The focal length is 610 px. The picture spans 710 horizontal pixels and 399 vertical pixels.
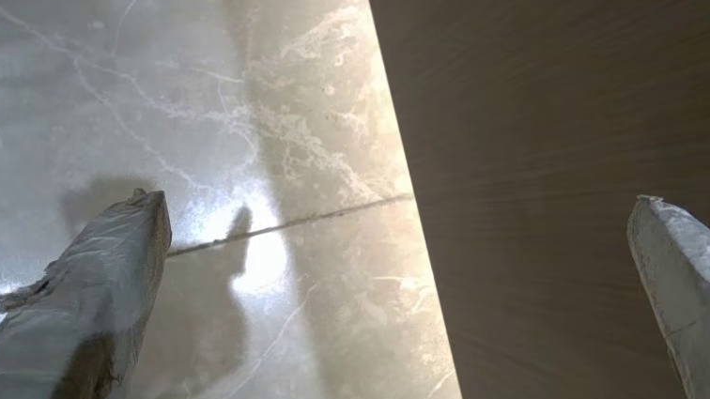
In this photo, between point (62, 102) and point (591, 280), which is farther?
point (62, 102)

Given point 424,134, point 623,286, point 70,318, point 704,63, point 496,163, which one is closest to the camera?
point 70,318

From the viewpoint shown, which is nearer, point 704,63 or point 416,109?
point 704,63

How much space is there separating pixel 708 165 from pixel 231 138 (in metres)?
0.485

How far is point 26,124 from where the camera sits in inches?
22.09

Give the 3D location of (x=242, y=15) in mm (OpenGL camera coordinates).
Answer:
(-113, 182, -620)

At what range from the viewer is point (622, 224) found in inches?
8.98

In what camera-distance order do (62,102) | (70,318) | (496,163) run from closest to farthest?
(70,318) → (496,163) → (62,102)

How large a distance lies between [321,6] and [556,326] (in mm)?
458

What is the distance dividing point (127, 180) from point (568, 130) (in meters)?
0.452

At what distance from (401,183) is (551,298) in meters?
0.377

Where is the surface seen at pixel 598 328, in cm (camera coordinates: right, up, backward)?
(10.4, -5.5, -25.5)

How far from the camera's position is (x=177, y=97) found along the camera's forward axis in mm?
598

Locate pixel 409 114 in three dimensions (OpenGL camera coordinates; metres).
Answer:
(0.035, 0.054, -0.401)

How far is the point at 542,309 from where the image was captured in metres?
0.297

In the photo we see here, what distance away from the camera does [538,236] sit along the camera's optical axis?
28.5cm

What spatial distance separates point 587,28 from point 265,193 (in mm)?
430

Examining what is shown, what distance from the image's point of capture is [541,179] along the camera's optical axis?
27.4 centimetres

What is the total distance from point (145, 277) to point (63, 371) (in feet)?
0.106

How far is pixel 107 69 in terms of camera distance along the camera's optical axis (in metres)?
0.583

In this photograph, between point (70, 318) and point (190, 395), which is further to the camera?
point (190, 395)

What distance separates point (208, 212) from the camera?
1.964ft

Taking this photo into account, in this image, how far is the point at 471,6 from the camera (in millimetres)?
301
